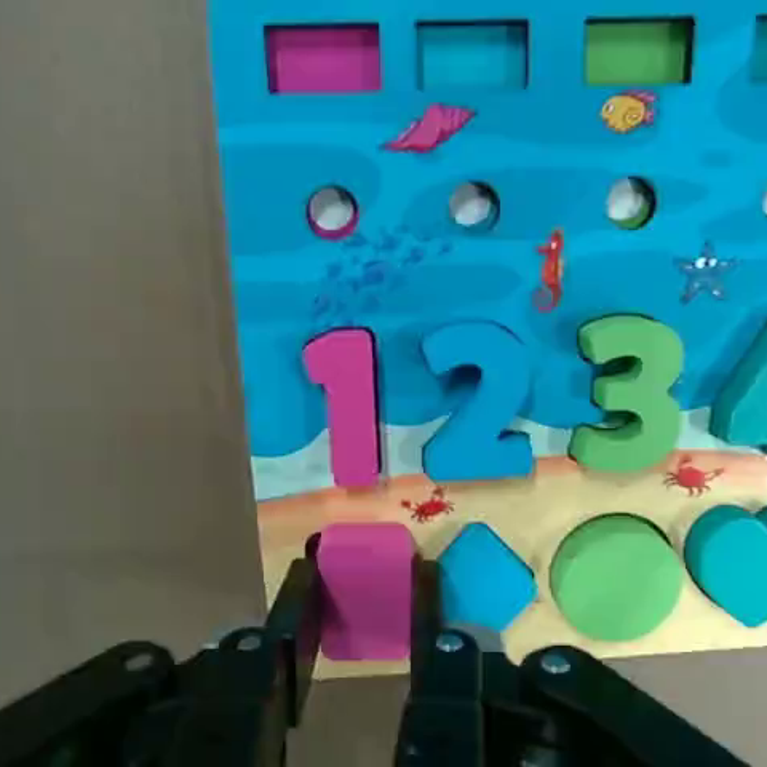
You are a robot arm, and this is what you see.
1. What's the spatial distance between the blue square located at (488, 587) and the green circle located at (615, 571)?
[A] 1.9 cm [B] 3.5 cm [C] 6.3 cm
B
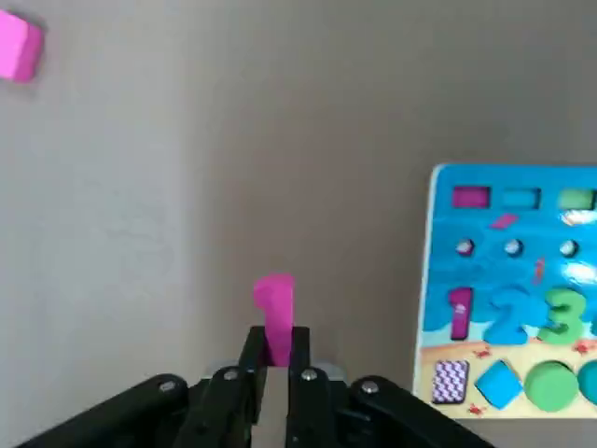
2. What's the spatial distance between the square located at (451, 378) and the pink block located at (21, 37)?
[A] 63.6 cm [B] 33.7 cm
B
